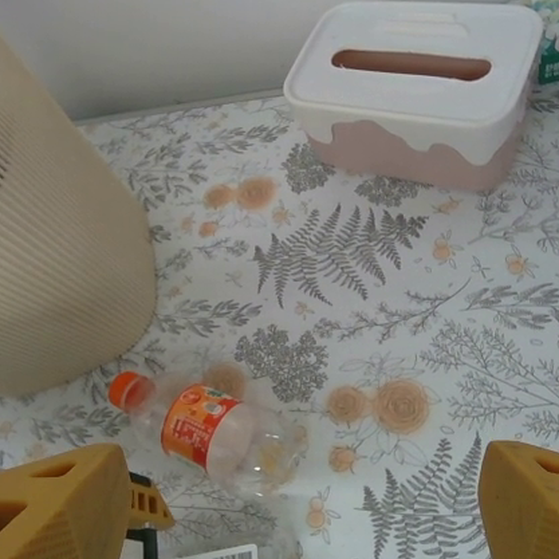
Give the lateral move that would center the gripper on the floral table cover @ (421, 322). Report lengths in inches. 3.6in to the right, approximately.
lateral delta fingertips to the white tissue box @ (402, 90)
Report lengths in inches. Maybe 3.1in to the right.
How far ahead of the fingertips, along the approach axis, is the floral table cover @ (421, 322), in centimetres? Something like 28.3cm.
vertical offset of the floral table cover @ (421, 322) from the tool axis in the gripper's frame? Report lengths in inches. You'd move 5.5in down.
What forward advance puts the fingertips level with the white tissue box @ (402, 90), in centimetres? I'd say 36.2cm.
